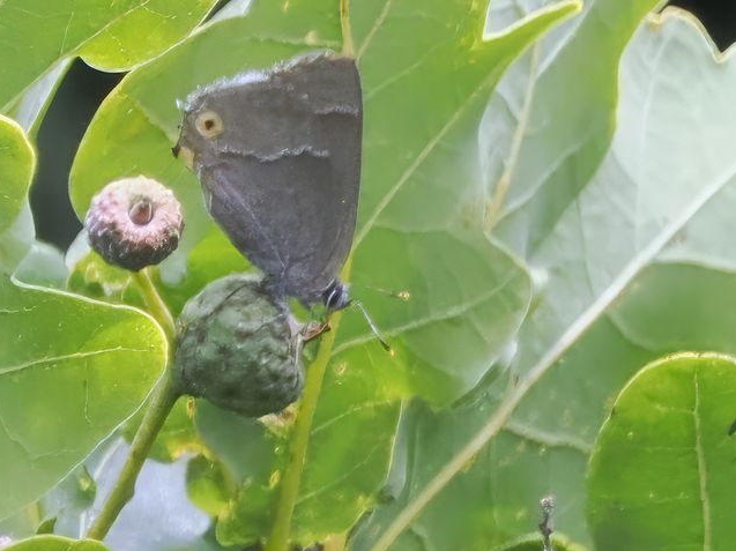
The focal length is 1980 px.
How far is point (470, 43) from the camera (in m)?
0.149
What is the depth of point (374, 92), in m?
0.153
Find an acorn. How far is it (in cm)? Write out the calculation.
Location: (239, 348)
Edges: (205, 288), (275, 411)
Apparent size = sqrt((275 - 205)**2 + (411 - 288)**2) = 142 px
Actual size ~ 1.1 cm
Distance from the camera = focal length * actual size / apparent size = 1980 * 1.1 / 142 = 15.3 cm
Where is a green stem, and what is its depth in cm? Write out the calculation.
Location: (138, 454)
Edges: (98, 540), (170, 371)
Apparent size = sqrt((170 - 98)**2 + (540 - 371)**2) = 184 px
Actual size ~ 1.3 cm
Distance from the camera = focal length * actual size / apparent size = 1980 * 1.3 / 184 = 14.0 cm
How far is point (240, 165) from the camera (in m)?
0.150
